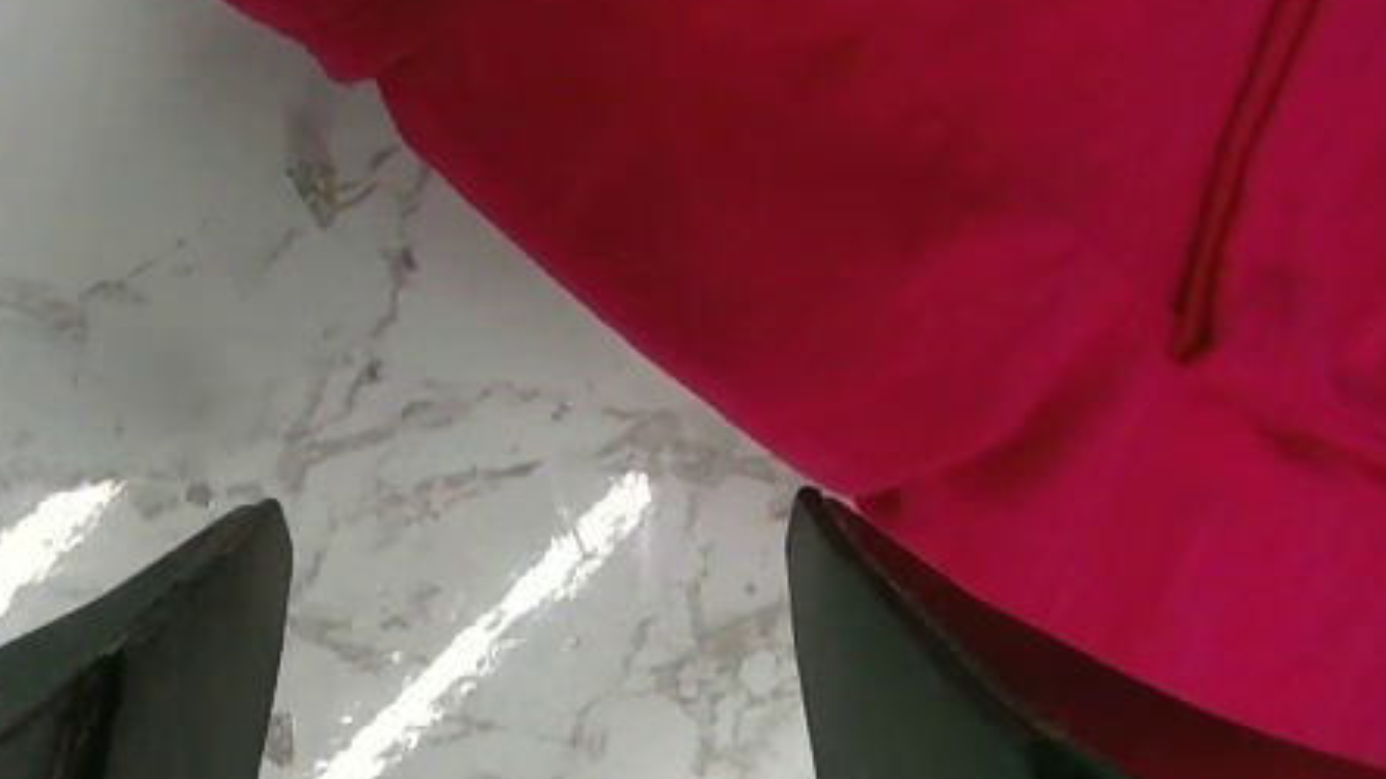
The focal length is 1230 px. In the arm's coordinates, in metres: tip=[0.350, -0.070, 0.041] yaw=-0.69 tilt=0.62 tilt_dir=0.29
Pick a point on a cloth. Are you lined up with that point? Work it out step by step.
Cloth: at (979, 35)
Spot straight below the gripper: (456, 441)
Gap right in the image ≈ 0.079 m
Gap up in the image ≈ 0.054 m
Image right, in the arm's axes = (cos(yaw), sin(yaw)) = (cos(-0.69), sin(-0.69)) = (0.771, -0.637)
Image up, in the arm's axes = (-sin(yaw), cos(yaw)) = (0.637, 0.771)
Move = gap right · image right + gap up · image up = 0.079 · (0.771, -0.637) + 0.054 · (0.637, 0.771) = (0.095, -0.009) m
Goal = tip + move = (0.350, -0.070) + (0.095, -0.009) = (0.445, -0.079) m
Distance to move = √(0.095² + (-0.009)²) = 0.095 m
Lined up (within 0.02 m)? 0.095 ≥ 0.02, so no
